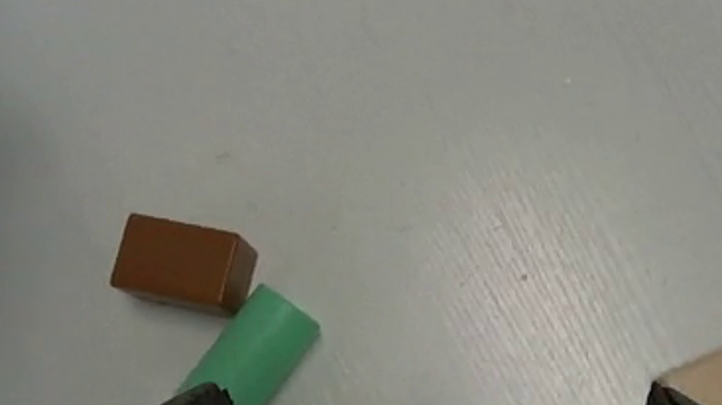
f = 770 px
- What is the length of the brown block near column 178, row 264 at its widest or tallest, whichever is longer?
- 5.0cm
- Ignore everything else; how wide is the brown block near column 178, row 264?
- 3.1cm
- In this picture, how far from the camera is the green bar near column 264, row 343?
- 29.0cm
